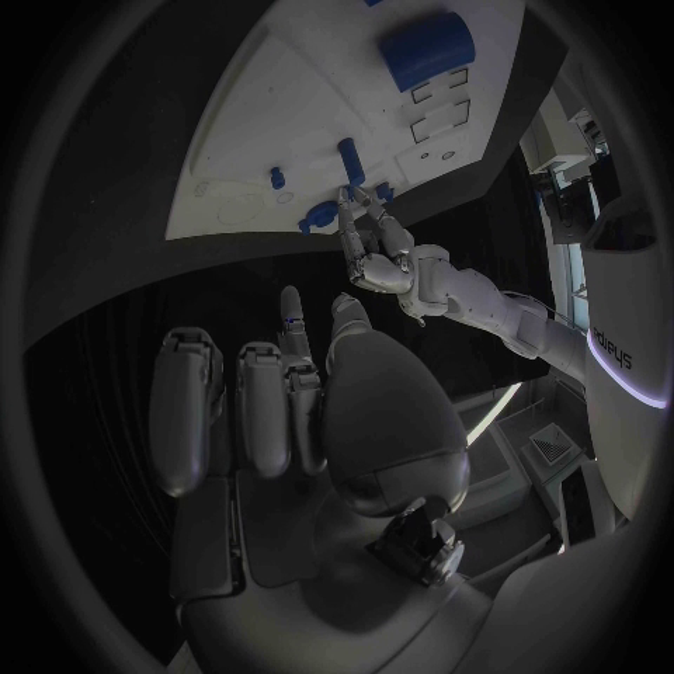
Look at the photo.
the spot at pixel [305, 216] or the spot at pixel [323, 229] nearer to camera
The spot at pixel [305, 216] sits closer.
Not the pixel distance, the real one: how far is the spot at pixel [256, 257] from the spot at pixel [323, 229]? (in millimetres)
Estimated: 169 millimetres.
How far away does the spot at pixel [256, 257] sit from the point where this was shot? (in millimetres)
That's 413 millimetres.
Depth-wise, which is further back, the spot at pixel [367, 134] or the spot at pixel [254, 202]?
The spot at pixel [254, 202] is deeper.
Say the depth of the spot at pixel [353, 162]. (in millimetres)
Estimated at 149 millimetres.
